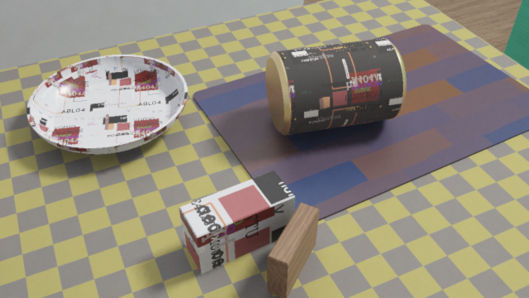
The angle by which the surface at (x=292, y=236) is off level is 0 degrees.
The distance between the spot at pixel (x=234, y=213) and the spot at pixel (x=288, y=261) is 0.05 m.
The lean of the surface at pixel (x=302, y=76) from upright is 55 degrees.
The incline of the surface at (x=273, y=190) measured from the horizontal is 0 degrees.
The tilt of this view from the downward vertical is 48 degrees.
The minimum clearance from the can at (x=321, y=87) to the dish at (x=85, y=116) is 0.07 m.
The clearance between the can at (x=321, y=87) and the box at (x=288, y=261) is 0.09 m.
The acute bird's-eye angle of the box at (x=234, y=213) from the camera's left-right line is 29 degrees.
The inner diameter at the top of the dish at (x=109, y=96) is 0.14 m.
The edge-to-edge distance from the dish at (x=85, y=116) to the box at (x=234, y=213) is 0.10 m.
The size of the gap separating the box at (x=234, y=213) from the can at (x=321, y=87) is 0.06 m.
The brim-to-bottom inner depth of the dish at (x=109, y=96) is 0.02 m.
